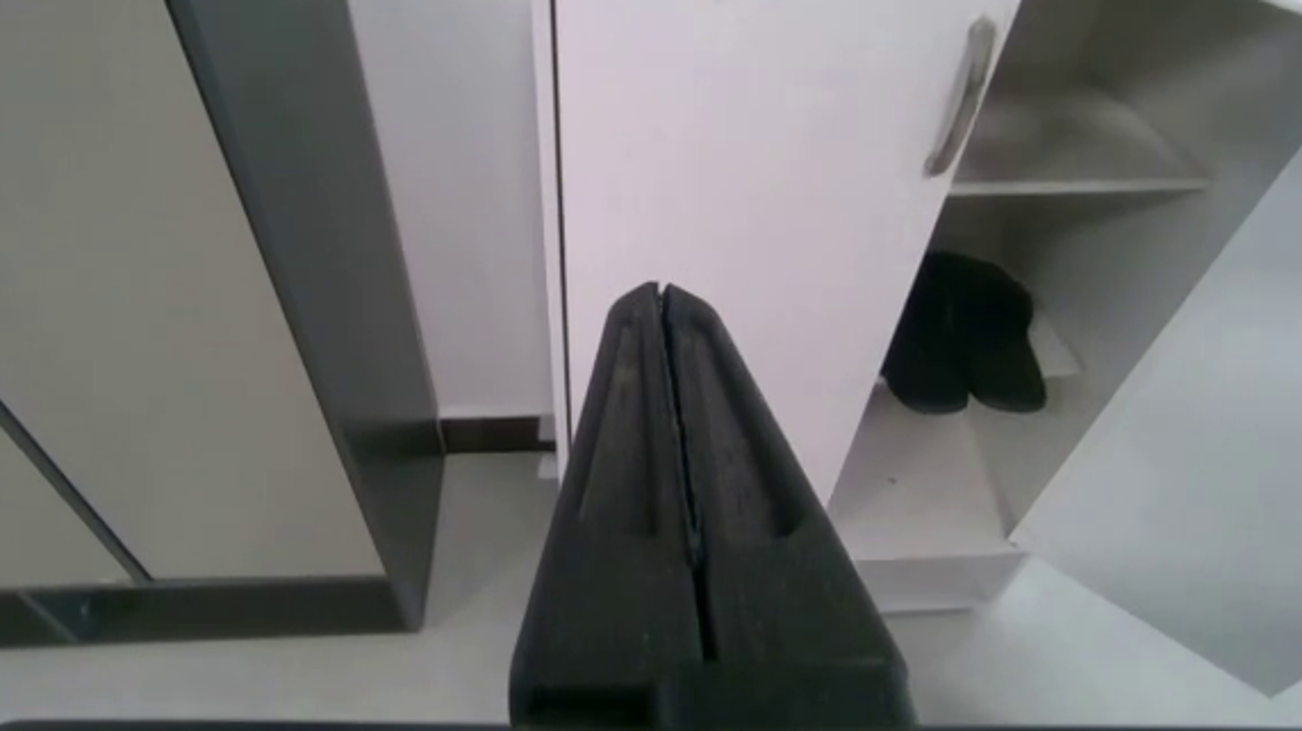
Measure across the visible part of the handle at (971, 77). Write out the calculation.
True size ≈ 8.2 cm
Edges: (939, 174), (990, 21)
Size in pixels = √((990 − 939)² + (174 − 21)²) = 161 px
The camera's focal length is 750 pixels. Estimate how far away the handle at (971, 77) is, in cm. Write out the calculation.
Depth = focal length × true size / size in pixels = 750 × 8.2 / 161 = 38.2 cm
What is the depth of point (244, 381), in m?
0.505
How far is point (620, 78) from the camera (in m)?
0.372
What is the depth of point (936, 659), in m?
0.776
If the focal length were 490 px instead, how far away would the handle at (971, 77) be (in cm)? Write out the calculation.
Depth = focal length × true size / size in pixels = 490 × 8.2 / 161 = 25.0 cm
